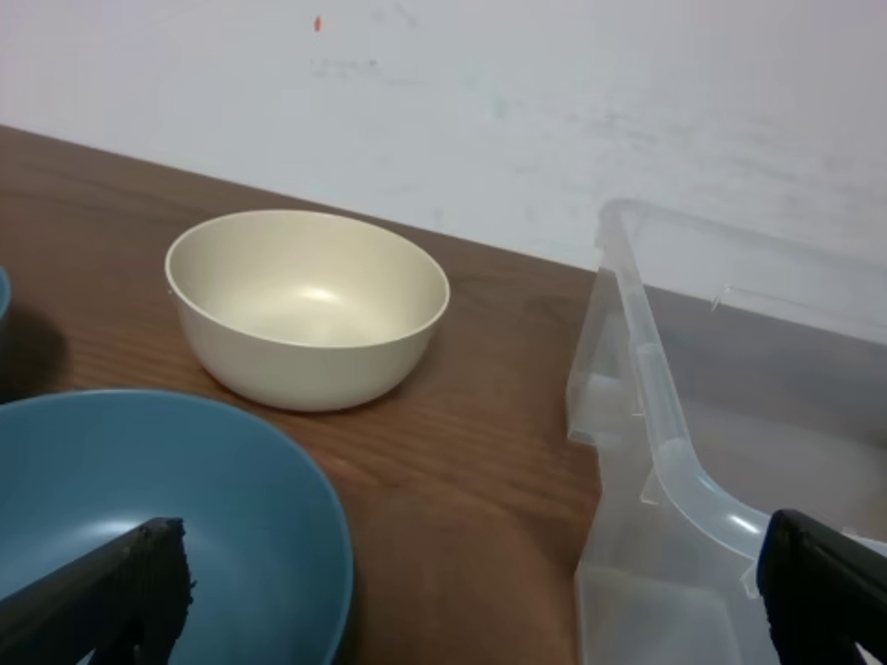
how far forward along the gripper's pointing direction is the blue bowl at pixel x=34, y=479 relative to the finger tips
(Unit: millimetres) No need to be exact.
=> 123
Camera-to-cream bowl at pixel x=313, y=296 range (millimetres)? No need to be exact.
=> 438
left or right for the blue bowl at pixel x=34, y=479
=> left
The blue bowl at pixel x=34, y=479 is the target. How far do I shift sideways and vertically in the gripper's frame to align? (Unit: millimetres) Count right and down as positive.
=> [-176, 90]
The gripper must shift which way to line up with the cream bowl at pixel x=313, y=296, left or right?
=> left
